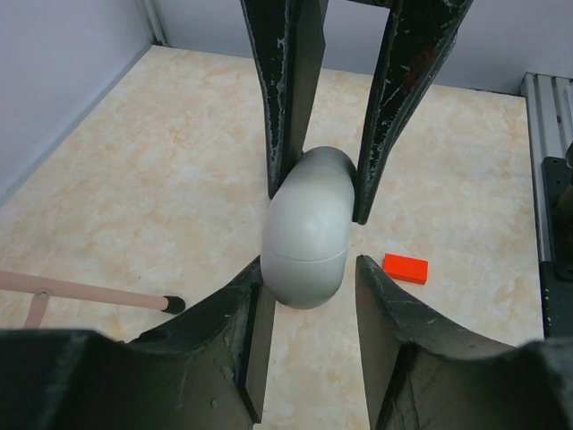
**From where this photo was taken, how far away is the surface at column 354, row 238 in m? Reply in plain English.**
Roughly 0.484m from the viewpoint.

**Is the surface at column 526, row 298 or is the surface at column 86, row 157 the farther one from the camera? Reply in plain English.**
Looks like the surface at column 86, row 157.

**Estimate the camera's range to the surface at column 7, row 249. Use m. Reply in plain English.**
Around 0.515m.

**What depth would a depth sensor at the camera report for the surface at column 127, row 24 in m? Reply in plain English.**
It's 0.760m away.

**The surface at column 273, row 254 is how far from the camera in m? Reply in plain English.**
Depth: 0.112m.

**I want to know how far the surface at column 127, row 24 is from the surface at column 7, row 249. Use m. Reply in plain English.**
roughly 0.480m

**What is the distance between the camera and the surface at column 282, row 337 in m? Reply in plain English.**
It's roughly 0.417m from the lens.

